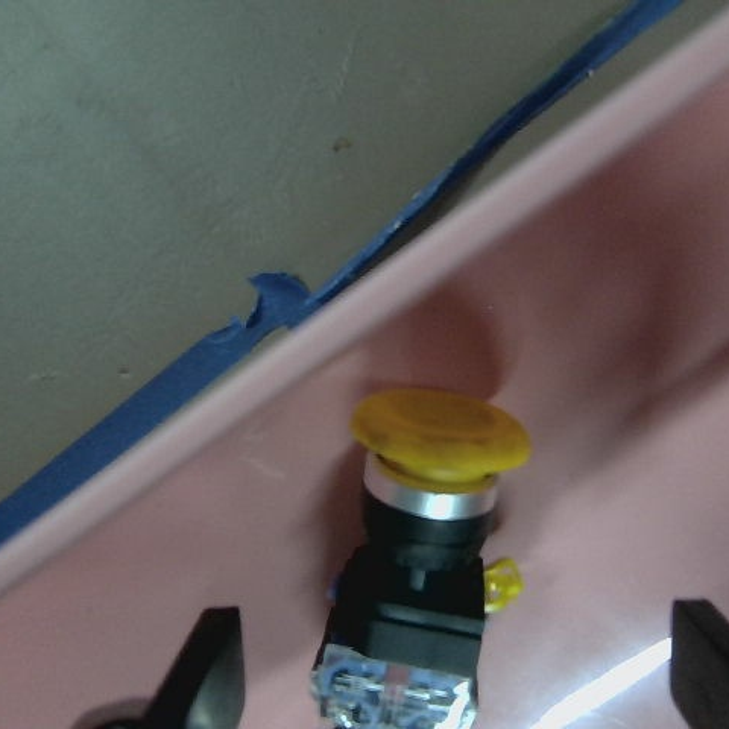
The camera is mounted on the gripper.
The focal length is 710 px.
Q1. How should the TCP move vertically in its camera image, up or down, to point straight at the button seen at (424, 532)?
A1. up

